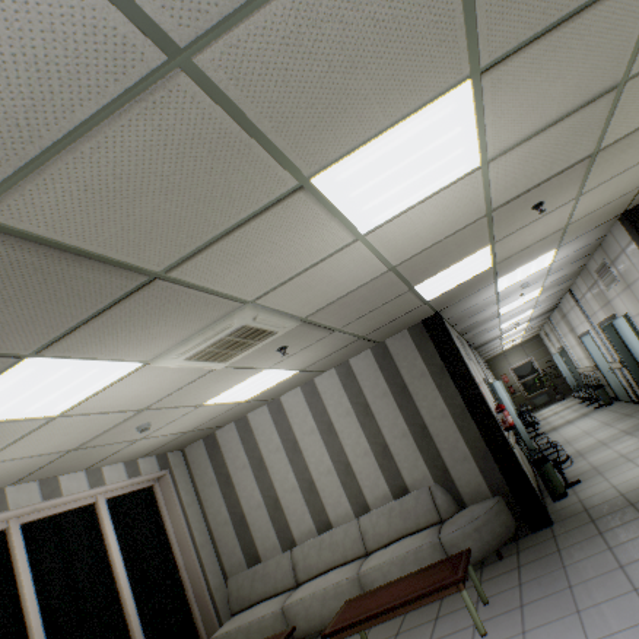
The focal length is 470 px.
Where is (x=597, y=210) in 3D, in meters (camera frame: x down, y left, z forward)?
(-1.37, -3.51, 5.52)

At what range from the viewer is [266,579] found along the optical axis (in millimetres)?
7314

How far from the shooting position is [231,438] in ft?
26.6

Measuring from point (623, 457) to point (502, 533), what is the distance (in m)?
3.12

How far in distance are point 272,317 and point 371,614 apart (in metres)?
3.09

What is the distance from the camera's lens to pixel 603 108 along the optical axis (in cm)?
304

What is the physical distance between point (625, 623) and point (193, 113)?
14.4 ft

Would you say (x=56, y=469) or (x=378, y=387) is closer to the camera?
(x=56, y=469)

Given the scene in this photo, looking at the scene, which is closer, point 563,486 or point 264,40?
point 264,40

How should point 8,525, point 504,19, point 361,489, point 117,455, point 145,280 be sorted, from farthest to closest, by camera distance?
1. point 361,489
2. point 117,455
3. point 8,525
4. point 145,280
5. point 504,19

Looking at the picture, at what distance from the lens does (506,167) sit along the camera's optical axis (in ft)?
10.8

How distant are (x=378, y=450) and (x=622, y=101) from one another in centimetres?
553

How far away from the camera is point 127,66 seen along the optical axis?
4.93 ft

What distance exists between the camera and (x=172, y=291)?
9.80 ft

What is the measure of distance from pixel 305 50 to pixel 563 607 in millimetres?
4746

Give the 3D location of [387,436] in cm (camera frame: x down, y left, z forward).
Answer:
(178, -106, 711)

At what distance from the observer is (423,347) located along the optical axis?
23.2 ft

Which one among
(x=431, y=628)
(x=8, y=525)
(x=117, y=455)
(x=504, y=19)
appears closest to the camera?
(x=504, y=19)

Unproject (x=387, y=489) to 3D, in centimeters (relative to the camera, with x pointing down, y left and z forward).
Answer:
(254, -104, 701)

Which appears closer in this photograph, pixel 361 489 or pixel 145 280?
pixel 145 280

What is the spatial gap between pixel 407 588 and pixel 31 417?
151 inches

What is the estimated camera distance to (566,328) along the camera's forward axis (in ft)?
48.9

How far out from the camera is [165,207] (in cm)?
222
